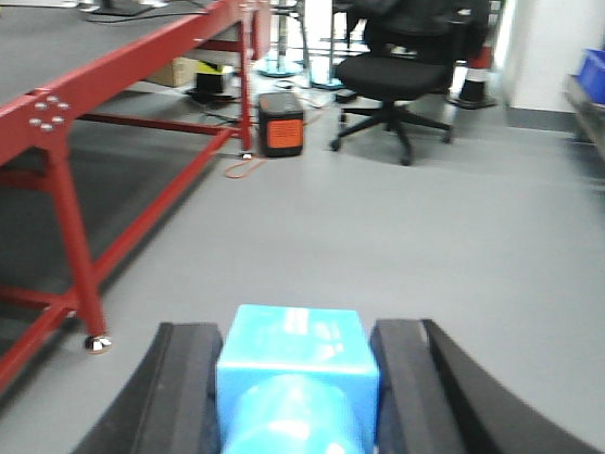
Q: If you measured from the camera, would the spot at (x=511, y=204) or the blue block near (x=297, y=368) be closer?
A: The blue block near (x=297, y=368)
Q: I want to know how far the spot at (x=495, y=211) is from the camera.
A: Approximately 2.31 meters
Q: Let me check the distance from the blue block near (x=297, y=368) to the spot at (x=511, y=204).
A: Approximately 2.44 meters
Q: The spot at (x=519, y=259) is how far from the spot at (x=511, y=177)?
A: Approximately 0.68 meters
